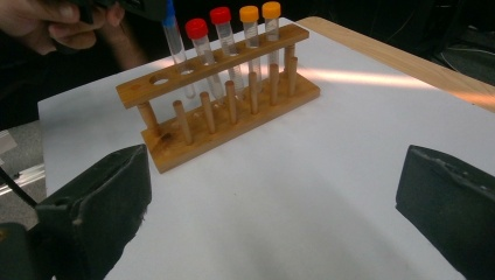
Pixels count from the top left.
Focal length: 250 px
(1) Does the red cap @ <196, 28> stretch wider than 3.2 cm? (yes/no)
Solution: No
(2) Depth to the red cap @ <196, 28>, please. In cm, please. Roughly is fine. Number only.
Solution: 25
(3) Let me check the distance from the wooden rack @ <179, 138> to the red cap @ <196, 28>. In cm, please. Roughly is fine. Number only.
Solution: 13
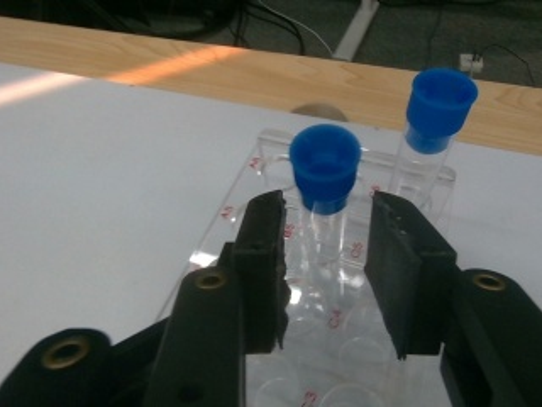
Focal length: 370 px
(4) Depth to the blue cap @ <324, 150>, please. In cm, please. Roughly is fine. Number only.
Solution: 7
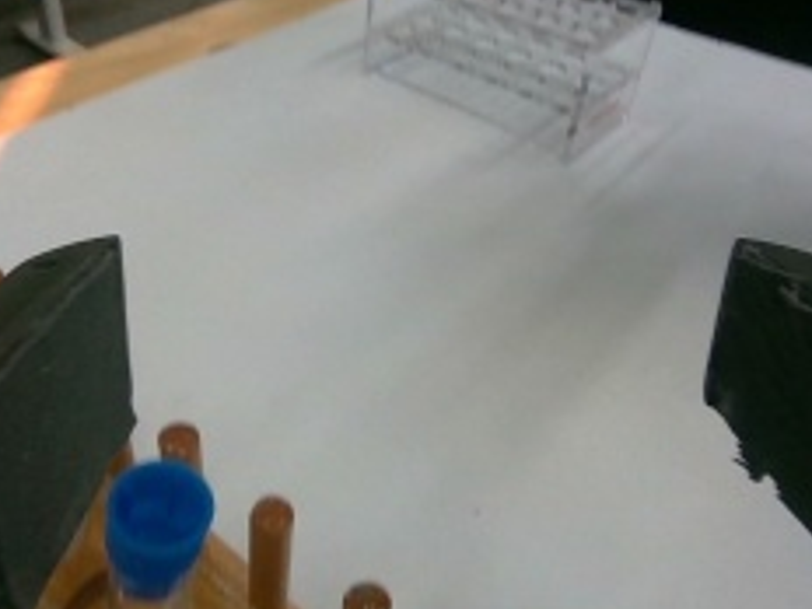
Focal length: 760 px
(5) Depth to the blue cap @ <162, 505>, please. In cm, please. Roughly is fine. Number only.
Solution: 12
